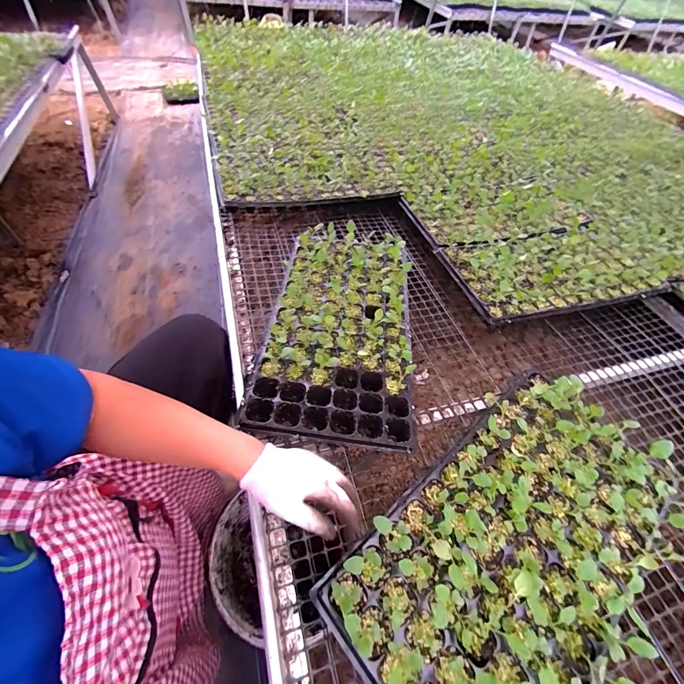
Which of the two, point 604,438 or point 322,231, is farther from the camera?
point 322,231

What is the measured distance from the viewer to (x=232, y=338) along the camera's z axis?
1.946ft

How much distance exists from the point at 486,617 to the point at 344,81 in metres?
1.776

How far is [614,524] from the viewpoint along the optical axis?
47.5 cm

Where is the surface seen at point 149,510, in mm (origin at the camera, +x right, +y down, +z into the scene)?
(-284, 249, 495)

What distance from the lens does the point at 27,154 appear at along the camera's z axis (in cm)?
138.4

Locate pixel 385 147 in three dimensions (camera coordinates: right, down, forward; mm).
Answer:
(147, -650, 1124)

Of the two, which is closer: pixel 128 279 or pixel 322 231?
pixel 322 231

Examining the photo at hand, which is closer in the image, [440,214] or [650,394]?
[650,394]

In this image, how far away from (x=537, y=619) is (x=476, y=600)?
0.074 m

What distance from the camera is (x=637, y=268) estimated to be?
821 mm

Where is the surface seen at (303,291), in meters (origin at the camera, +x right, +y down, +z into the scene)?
(-0.079, -0.103, 0.684)

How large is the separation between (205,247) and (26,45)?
0.727m

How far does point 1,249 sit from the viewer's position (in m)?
1.116

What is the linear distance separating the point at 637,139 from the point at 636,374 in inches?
46.07

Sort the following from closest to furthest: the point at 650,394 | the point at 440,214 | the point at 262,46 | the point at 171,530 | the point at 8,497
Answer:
the point at 8,497, the point at 171,530, the point at 650,394, the point at 440,214, the point at 262,46

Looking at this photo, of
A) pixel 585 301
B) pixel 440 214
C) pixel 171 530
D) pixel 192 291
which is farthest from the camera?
pixel 192 291

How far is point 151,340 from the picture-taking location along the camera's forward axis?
21.65 inches

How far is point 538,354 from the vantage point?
1.029m

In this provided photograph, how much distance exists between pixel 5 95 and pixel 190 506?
119.9cm

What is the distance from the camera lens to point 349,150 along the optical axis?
42.10 inches

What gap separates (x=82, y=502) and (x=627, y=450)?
701mm

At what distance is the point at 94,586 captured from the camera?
0.793ft
